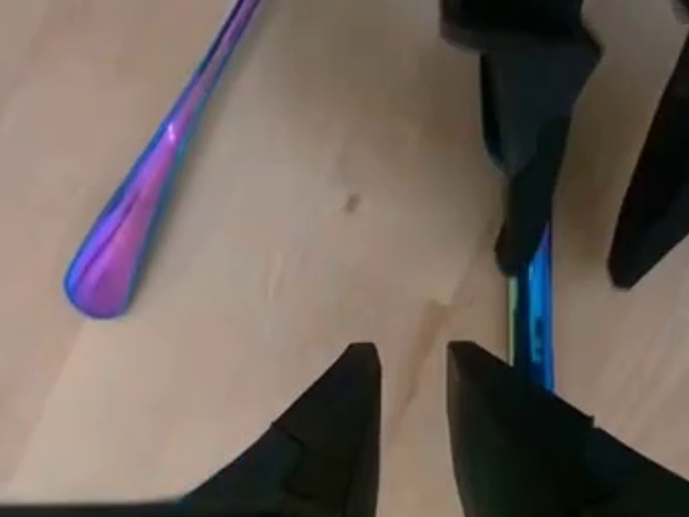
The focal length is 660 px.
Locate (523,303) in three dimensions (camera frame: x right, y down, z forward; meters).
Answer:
(0.053, 0.013, 0.191)

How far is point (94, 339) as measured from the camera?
0.635 ft

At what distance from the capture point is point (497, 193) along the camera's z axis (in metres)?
0.193

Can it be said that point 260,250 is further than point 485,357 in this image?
Yes

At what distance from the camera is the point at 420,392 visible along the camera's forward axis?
0.626 ft

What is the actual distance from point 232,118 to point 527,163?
8.7cm

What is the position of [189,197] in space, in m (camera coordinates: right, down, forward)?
(-0.046, -0.018, 0.195)

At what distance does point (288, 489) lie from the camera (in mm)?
61

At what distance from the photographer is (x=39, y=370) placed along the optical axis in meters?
0.193

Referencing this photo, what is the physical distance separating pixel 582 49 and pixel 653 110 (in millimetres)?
70

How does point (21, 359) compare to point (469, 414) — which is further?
point (21, 359)

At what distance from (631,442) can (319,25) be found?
0.506 ft

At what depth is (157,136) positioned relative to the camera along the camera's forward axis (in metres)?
0.195

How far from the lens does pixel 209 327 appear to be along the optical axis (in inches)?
7.60

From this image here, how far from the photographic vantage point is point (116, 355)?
0.633ft

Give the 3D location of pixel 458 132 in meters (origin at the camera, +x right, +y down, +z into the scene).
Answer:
(0.034, -0.037, 0.195)

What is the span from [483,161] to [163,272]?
100 millimetres

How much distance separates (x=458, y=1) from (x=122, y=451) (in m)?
0.151

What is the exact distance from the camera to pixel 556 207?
0.193 m

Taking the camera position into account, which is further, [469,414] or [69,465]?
[69,465]

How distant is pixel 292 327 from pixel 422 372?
0.040m
